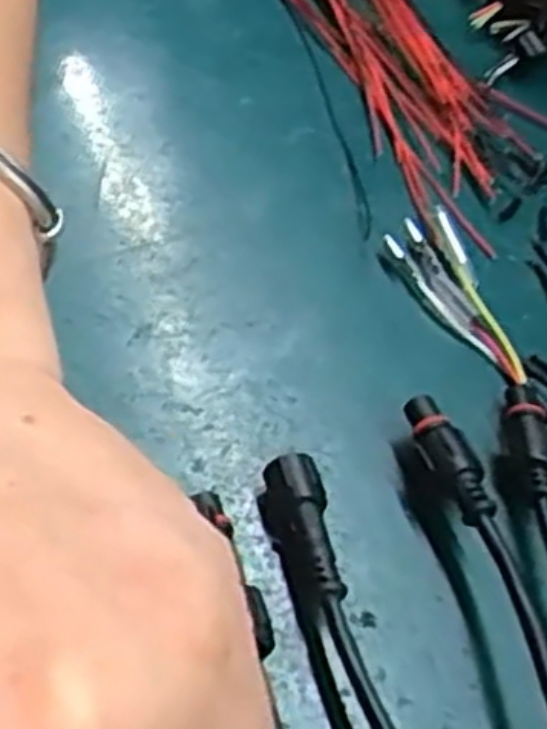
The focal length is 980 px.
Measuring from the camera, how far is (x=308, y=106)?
0.317m

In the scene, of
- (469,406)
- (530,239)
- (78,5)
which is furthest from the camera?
(78,5)

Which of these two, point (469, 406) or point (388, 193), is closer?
point (469, 406)

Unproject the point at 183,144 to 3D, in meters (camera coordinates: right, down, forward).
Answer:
(-0.029, -0.070, 0.305)

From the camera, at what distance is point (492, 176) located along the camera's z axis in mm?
308

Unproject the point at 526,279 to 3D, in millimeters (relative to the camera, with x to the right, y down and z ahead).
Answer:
(72, -25, 288)

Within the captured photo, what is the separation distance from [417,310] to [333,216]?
3.9 cm

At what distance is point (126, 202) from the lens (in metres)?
0.292

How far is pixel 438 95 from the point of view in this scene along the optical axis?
0.320m

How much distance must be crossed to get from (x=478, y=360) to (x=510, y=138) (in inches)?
3.39

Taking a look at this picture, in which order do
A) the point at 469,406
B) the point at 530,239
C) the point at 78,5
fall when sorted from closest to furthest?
the point at 469,406 → the point at 530,239 → the point at 78,5

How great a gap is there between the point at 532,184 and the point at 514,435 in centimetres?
9.3

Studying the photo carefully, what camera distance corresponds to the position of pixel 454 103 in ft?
1.048

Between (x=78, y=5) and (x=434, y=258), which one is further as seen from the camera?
(x=78, y=5)

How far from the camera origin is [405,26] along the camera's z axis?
0.340m

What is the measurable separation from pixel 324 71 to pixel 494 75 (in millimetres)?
57

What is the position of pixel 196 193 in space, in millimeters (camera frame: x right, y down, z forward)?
(-23, -53, 297)

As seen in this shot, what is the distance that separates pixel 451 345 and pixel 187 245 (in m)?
0.080

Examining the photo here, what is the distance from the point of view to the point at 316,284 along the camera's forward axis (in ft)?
0.934

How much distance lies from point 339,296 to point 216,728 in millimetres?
172

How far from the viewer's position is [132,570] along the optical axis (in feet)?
0.396

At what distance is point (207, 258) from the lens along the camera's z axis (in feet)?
0.943
